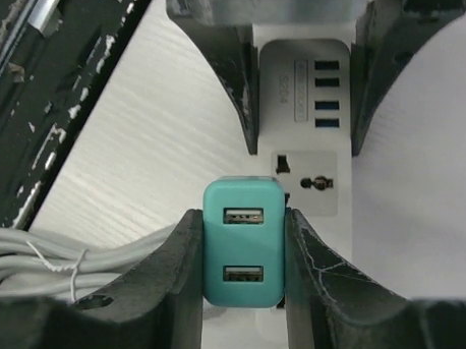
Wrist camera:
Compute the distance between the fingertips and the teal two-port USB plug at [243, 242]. 0.7 inches
